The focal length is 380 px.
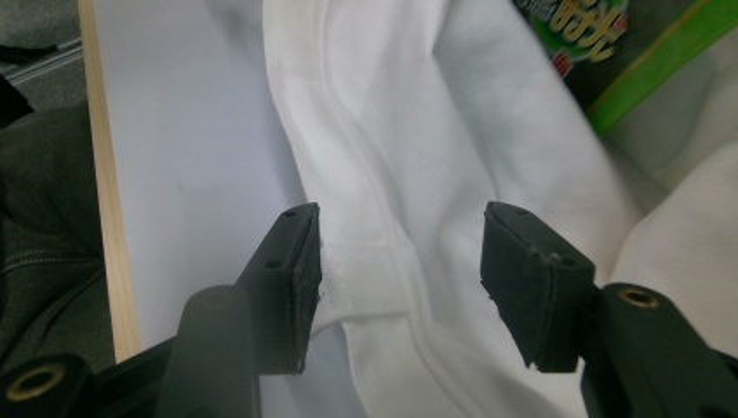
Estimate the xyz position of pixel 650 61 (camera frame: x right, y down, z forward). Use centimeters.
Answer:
(10.2, -5.3, 13.5)

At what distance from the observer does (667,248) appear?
0.12 m

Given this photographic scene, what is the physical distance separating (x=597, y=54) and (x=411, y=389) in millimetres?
158

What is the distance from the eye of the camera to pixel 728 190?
0.12 metres

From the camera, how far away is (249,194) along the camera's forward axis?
0.22 m

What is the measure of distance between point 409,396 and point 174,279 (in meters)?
0.14

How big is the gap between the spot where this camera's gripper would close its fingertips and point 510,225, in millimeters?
36

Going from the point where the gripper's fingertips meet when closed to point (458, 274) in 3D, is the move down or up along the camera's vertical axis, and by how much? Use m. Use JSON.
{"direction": "down", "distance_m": 0.023}

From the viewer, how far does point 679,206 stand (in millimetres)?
129

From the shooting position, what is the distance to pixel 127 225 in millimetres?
220

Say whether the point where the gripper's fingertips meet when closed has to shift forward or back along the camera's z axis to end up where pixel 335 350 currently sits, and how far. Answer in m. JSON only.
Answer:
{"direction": "forward", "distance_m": 0.070}

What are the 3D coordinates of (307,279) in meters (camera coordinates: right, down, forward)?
(-0.013, 0.015, 0.080)

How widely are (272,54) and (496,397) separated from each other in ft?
0.64

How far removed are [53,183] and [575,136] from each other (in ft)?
1.35

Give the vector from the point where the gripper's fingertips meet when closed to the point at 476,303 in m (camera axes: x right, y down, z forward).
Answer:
(0.039, 0.035, 0.054)

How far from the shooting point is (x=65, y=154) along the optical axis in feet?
1.13

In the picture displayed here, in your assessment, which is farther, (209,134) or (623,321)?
(209,134)

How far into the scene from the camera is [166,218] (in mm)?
218

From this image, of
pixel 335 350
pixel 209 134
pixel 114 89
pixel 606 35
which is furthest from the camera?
pixel 114 89

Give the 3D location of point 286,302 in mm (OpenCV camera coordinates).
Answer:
(-15, 17, 70)

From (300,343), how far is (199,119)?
0.684 feet

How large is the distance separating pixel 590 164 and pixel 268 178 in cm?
16.3

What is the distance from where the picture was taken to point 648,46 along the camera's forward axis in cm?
13.5

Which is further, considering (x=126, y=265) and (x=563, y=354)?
(x=126, y=265)

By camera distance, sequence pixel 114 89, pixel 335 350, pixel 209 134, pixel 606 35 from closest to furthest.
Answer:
pixel 606 35 < pixel 335 350 < pixel 209 134 < pixel 114 89

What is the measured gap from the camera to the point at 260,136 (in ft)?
0.76

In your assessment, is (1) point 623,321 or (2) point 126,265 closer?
(1) point 623,321
